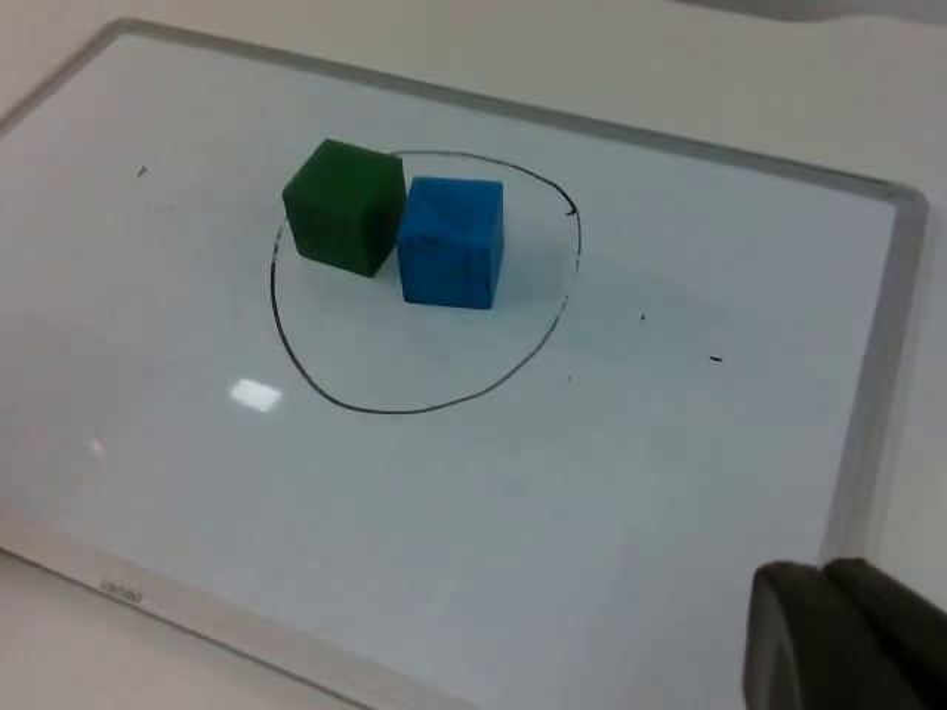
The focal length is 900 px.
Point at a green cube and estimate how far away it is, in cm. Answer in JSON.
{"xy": [344, 200], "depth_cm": 47.0}
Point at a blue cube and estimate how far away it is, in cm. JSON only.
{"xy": [452, 221], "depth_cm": 45.3}
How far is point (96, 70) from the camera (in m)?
0.640
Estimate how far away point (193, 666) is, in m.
0.374
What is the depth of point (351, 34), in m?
0.659
